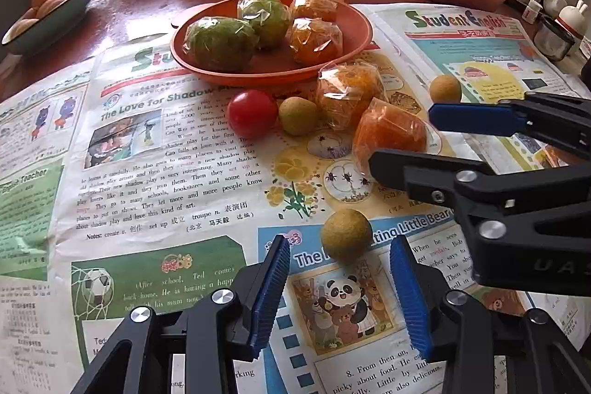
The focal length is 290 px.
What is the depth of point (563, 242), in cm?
5.5
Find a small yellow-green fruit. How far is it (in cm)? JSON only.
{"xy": [347, 230], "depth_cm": 12.0}
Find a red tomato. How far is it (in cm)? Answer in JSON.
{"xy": [252, 111], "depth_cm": 14.5}
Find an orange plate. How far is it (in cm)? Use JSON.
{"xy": [280, 61], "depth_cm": 19.7}
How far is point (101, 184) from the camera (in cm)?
12.6
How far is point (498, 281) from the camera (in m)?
0.067
